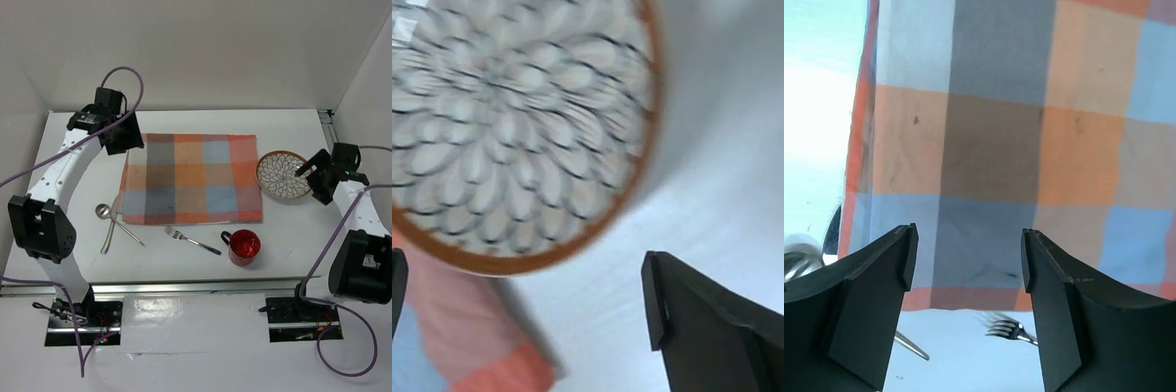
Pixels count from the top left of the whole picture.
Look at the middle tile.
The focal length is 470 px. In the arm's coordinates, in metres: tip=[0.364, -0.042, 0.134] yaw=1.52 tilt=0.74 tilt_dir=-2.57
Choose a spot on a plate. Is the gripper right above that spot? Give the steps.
Plate: at (495, 86)
Where the gripper would land: (618, 195)
Offset right in the image ≈ -0.085 m
Offset up in the image ≈ 0.048 m
Image right, in the arm's axes = (cos(yaw), sin(yaw)) = (cos(1.52), sin(1.52)) = (0.051, 0.999)
Image up, in the arm's axes = (-sin(yaw), cos(yaw)) = (-0.999, 0.051)
Move = offset right · image right + offset up · image up = -0.085 · (0.051, 0.999) + 0.048 · (-0.999, 0.051) = (-0.052, -0.082) m
New position = tip + move = (0.364, -0.042) + (-0.052, -0.082) = (0.312, -0.124) m
Distance to move = √((-0.052)² + (-0.082)²) = 0.097 m
Lined up (within 0.02 m)? 0.097 ≥ 0.02, so no
